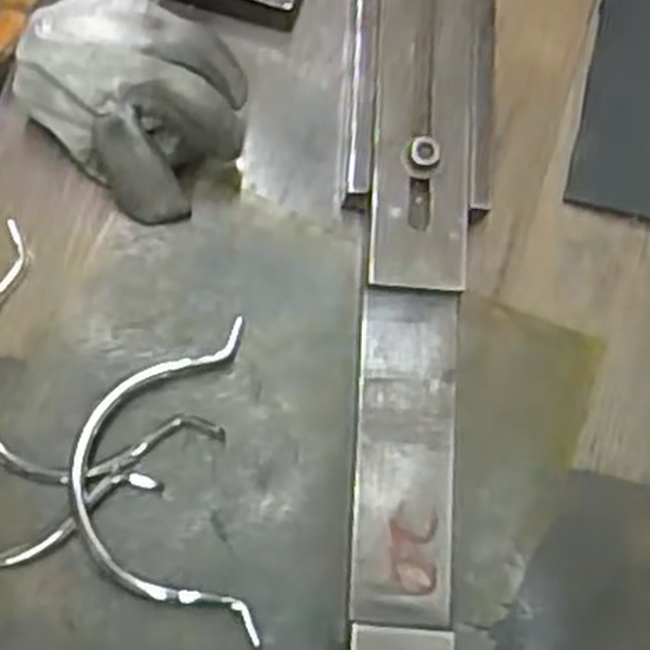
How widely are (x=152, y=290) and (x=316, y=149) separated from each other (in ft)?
0.309

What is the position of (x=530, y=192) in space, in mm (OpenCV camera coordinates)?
(88, -57, 449)

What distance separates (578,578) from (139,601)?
0.566ft

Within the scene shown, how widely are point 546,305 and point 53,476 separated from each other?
21.7cm

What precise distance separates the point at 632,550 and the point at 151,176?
0.242 metres

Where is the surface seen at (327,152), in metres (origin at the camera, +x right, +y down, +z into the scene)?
(0.001, -0.074, 0.440)

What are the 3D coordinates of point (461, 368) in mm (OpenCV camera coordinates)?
(55, 18, 426)

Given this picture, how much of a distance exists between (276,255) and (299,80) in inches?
3.20

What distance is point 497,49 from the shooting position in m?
0.452

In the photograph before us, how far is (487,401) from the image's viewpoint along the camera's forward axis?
42.5cm

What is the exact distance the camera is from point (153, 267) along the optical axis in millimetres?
418

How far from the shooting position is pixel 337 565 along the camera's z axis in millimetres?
401

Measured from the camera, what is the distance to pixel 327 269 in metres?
0.431

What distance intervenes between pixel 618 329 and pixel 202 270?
17.7 centimetres

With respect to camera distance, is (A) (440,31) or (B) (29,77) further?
(A) (440,31)

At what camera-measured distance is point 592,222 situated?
1.477 ft

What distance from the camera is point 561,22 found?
46.1cm

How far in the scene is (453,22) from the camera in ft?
1.450

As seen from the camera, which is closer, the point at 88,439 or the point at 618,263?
the point at 88,439

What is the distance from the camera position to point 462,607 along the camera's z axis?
1.337 ft
